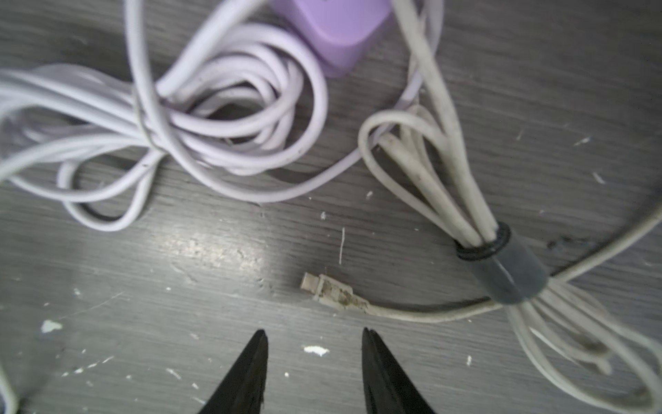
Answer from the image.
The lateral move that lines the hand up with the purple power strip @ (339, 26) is 4 mm right.
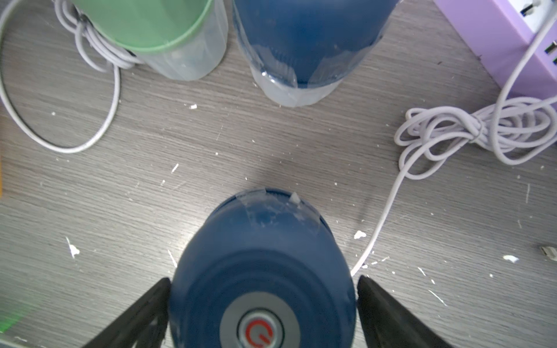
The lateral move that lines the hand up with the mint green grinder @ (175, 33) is 57 mm left.
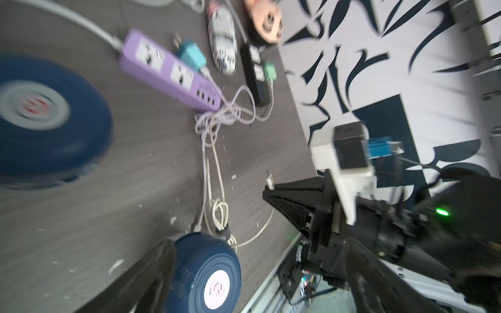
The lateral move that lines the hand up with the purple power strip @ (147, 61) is 156 mm left.
